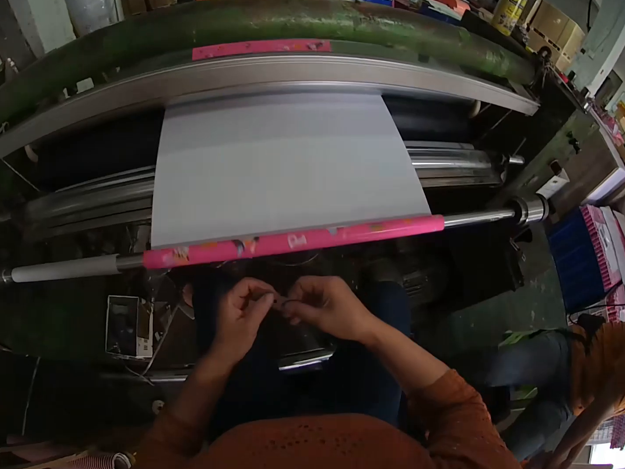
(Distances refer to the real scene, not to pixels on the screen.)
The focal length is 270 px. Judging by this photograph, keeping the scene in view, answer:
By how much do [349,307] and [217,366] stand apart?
0.183 metres

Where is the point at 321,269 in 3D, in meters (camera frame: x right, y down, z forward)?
(0.035, 0.134, 1.043)

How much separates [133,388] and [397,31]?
4.552ft

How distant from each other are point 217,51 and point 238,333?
0.837 meters

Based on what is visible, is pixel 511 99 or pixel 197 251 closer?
pixel 197 251

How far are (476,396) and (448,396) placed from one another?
52mm

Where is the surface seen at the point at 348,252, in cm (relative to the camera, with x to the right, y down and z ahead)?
(13.9, 7.1, 103.4)

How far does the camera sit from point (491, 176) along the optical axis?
0.536m

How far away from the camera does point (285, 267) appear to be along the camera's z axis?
104.0 cm

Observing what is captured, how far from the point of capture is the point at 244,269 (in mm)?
1003

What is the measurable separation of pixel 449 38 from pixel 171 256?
1.829 feet

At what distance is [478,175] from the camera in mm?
526

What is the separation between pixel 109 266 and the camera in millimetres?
310

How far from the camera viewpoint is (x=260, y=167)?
0.417 metres

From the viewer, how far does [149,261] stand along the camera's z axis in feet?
1.065

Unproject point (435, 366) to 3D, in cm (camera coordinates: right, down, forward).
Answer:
(16.8, 17.7, 30.6)

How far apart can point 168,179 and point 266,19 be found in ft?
0.945

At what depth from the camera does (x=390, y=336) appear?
307 millimetres

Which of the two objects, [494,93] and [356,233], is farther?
[494,93]

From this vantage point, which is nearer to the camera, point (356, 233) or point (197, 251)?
point (197, 251)

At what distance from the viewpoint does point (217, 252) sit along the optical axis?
342 millimetres
